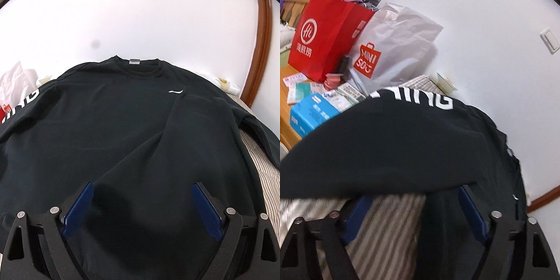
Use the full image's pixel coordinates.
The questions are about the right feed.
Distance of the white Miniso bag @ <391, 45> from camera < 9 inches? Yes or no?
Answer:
no
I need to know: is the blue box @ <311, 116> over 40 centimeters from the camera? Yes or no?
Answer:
no
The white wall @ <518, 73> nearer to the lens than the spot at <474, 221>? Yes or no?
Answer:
no
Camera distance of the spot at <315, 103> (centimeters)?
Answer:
21.7 centimeters
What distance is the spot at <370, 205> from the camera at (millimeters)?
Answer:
96 millimeters
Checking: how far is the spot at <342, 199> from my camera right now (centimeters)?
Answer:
8.8 centimeters
